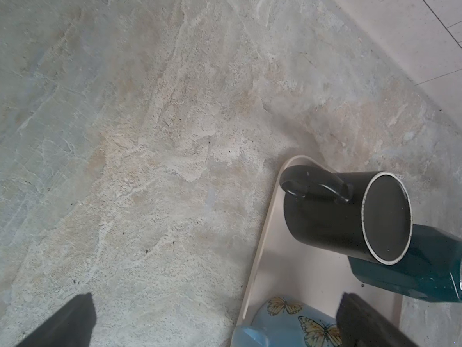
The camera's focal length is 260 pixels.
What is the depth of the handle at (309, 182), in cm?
24.5
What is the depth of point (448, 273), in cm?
27.9
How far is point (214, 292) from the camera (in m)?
0.26
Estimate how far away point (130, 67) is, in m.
0.25
